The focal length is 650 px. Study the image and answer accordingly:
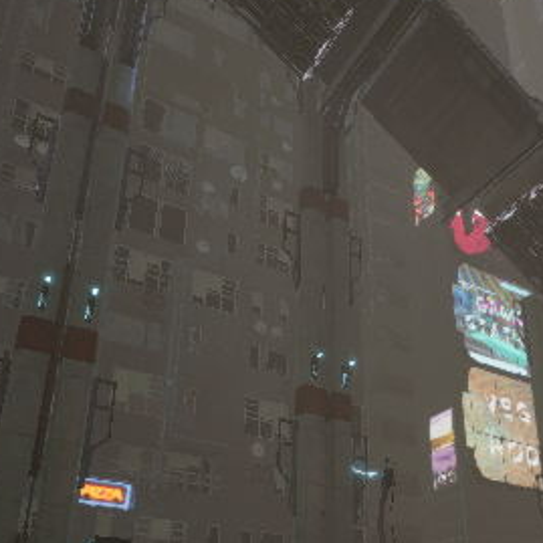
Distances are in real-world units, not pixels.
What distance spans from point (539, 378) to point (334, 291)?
11.5m

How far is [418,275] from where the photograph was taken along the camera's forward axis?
41578 mm

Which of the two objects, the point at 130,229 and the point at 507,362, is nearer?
the point at 130,229

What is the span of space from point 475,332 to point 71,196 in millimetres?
24414

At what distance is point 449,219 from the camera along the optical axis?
30.1m

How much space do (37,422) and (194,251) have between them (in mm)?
15548

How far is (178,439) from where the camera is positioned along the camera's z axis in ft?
87.2

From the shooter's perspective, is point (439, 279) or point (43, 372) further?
point (439, 279)

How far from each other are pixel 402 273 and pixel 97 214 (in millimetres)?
23989

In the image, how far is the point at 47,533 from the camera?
1651 cm

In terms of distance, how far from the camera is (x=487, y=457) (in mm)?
32900

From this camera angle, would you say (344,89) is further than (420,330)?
No

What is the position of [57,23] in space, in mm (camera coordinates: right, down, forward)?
(-10510, -11811, 37364)

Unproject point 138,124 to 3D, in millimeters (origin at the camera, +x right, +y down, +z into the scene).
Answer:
(-6239, -6623, 34374)

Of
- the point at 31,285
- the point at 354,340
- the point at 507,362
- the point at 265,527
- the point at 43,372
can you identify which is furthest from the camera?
the point at 507,362

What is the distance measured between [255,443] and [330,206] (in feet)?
35.1

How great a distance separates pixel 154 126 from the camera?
35.5 metres

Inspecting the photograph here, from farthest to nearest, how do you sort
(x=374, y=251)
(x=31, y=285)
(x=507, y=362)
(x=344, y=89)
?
(x=374, y=251) → (x=507, y=362) → (x=344, y=89) → (x=31, y=285)

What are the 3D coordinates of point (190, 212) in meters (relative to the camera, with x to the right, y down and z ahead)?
(-3.78, -2.49, 33.41)

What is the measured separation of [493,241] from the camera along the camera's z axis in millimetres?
28848

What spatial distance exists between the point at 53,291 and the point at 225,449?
434 inches

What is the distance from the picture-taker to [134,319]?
30.1 m

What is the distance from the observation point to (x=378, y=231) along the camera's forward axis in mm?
42777
